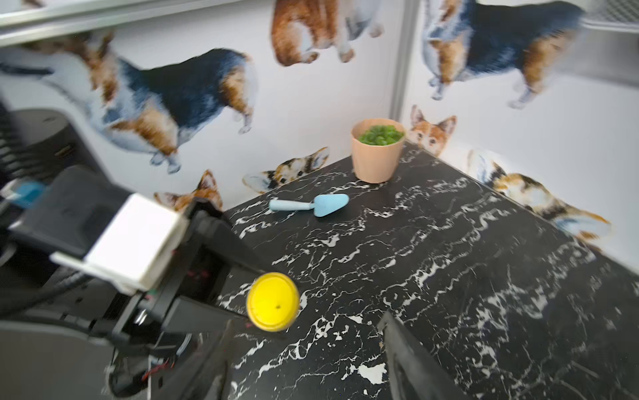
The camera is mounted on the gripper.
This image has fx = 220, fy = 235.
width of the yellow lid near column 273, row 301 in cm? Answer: 3.3 cm
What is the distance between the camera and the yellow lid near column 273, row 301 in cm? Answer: 13.6 cm
